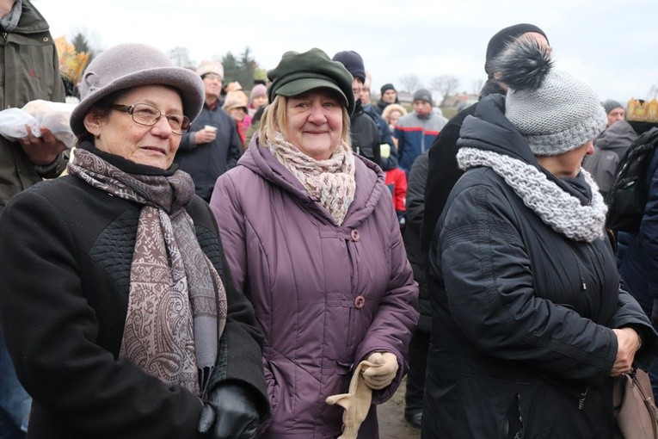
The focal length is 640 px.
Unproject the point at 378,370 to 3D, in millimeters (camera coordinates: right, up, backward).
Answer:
(184, -556, -2363)

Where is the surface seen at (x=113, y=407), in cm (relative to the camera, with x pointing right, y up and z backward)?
(-54, -48, -162)

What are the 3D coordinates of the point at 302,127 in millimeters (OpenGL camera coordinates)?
(-111, 382, -2680)

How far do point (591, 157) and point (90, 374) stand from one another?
5552 millimetres

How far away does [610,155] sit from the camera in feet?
19.1

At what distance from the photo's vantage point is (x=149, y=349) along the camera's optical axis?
1739 mm

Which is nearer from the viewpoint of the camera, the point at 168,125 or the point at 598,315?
the point at 168,125

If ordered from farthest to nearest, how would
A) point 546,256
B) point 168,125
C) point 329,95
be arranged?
point 329,95, point 546,256, point 168,125

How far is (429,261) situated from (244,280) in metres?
1.09

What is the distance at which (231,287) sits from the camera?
85.5 inches

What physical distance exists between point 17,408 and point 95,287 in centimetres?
169

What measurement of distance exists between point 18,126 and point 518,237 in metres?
2.07

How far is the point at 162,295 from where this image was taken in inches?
69.8

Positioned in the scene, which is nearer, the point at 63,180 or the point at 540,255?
the point at 63,180

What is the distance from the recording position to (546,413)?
2.28m

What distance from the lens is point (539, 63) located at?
95.7 inches

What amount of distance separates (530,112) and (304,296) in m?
1.11

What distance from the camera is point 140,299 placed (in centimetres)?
173

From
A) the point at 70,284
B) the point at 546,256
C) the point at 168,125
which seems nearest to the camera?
the point at 70,284

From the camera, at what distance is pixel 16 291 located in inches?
63.0

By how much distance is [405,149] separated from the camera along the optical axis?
879 centimetres

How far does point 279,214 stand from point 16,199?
1.03 m
